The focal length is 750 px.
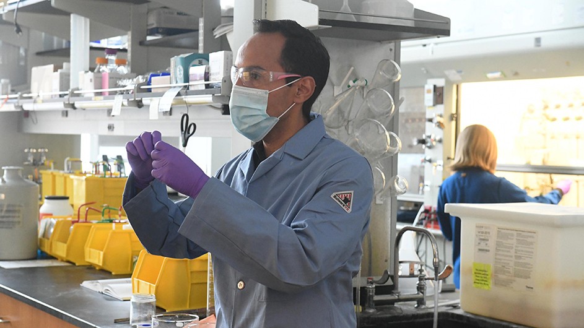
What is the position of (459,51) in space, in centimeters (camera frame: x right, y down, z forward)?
(119, -80, 530)

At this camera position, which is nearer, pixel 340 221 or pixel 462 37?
pixel 340 221

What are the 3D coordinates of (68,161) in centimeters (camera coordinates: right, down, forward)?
(-145, -2, 483)

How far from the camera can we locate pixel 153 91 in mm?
2994

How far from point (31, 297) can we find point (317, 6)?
4.89ft

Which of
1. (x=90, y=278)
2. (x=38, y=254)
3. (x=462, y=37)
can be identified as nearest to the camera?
(x=90, y=278)

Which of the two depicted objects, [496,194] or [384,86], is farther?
[496,194]

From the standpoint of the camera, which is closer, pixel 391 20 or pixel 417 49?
pixel 391 20

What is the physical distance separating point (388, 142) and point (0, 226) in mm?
2040

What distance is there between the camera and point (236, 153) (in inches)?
103

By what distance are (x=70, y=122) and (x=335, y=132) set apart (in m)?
2.43

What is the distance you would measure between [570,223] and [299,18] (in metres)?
1.05

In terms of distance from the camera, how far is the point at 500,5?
5.04 meters

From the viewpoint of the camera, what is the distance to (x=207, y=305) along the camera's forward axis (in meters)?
2.38

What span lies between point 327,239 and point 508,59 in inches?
156

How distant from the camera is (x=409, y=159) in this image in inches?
238

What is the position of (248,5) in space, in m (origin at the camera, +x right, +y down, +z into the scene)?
(-0.15, -0.54, 2.52)

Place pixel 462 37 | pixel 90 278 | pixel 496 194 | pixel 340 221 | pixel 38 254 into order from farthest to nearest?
1. pixel 462 37
2. pixel 496 194
3. pixel 38 254
4. pixel 90 278
5. pixel 340 221

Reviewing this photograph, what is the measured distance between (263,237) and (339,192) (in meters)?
0.22

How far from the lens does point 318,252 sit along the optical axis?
4.73ft

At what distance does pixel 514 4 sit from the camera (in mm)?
4957

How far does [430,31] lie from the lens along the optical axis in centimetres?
262

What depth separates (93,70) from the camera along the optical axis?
405cm
